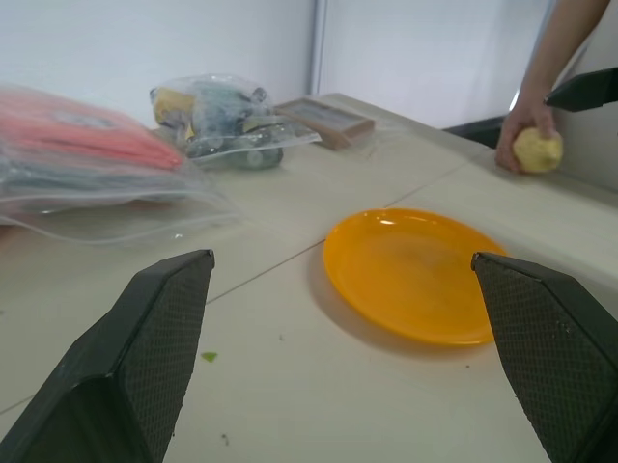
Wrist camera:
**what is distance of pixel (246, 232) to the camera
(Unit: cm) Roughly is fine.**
41 cm

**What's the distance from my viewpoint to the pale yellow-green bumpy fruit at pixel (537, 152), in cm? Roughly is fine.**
56 cm

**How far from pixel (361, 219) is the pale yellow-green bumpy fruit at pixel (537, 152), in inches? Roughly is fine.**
13 in

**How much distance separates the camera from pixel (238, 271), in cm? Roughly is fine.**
35 cm

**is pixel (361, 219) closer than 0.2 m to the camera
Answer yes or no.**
no

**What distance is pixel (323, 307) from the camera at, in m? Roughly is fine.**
0.32 m

